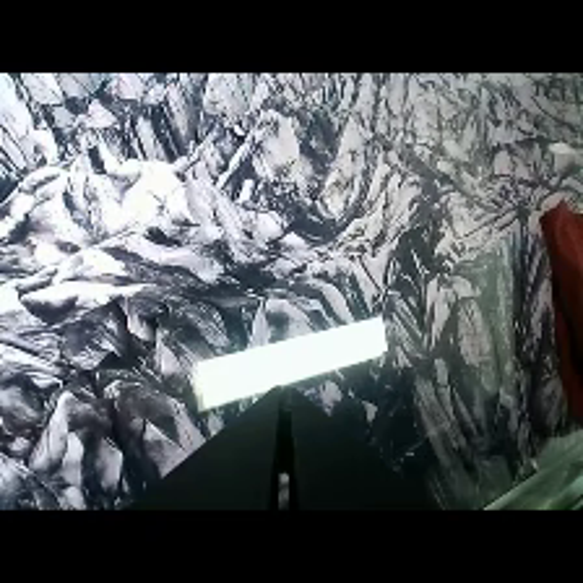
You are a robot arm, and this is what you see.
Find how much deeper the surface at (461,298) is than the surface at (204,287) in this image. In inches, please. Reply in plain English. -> Roughly 8.9in.
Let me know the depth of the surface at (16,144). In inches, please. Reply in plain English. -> Maybe 16.3in.
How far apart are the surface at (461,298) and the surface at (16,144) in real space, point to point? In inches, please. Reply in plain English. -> About 20.0in, straight-line.
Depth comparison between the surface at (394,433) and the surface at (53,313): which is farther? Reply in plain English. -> The surface at (394,433), by depth.
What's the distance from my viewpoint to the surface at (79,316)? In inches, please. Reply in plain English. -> Looks like 16.9in.
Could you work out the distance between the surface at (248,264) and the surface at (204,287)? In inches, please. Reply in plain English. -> Looks like 2.0in.
